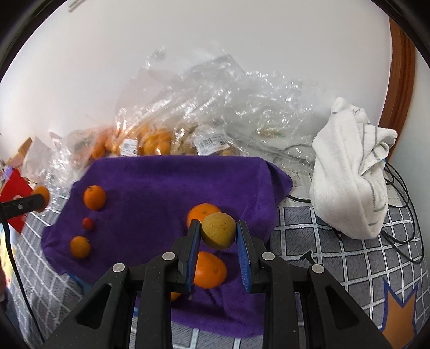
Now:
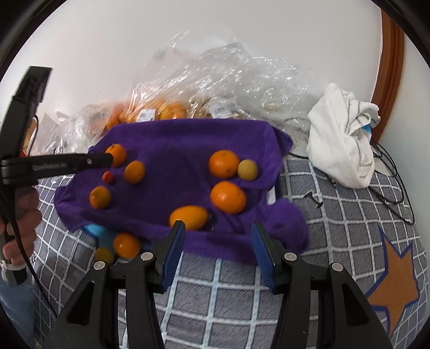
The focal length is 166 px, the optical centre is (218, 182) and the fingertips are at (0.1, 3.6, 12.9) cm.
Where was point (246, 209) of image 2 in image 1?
[229, 279]
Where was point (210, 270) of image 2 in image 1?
[187, 338]
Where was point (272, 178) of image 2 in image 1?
[264, 240]
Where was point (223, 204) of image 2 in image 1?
[199, 279]
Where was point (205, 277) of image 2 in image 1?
[183, 342]
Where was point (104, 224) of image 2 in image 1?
[85, 278]
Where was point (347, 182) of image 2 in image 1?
[355, 235]
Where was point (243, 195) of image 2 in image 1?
[223, 268]
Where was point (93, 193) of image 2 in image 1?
[72, 242]
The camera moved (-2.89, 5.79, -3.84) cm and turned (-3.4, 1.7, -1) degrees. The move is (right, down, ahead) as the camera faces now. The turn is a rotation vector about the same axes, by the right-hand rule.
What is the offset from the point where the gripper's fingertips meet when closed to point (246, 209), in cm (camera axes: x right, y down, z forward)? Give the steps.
Same point in image 1: (229, 279)
Lens distortion: too large to triangulate
Estimated depth ≈ 19.5 cm
Right of the camera = (x - centre x) × depth / focal length = (246 - 218) × 19.5 / 166 = 3.3 cm
Down from the camera = (y - centre y) × depth / focal length = (209 - 182) × 19.5 / 166 = 3.2 cm
From the fingertips = (right, down, depth) - fingertips = (3.3, 3.2, 19.5) - (0.1, 3.6, 12.9) = (3.2, -0.4, 6.6) cm
Is that point where the fingertips would close? no
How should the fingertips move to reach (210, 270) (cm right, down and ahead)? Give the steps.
Same point in image 1: (187, 338)
Lens distortion: too large to triangulate
Estimated depth ≈ 15.7 cm
Right of the camera ≈ -0.8 cm
Down from the camera ≈ 9.2 cm
From the fingertips = (right, down, depth) - fingertips = (-0.8, 9.2, 15.7) - (0.1, 3.6, 12.9) = (-0.9, 5.6, 2.8) cm
Is that point where the fingertips would close? no
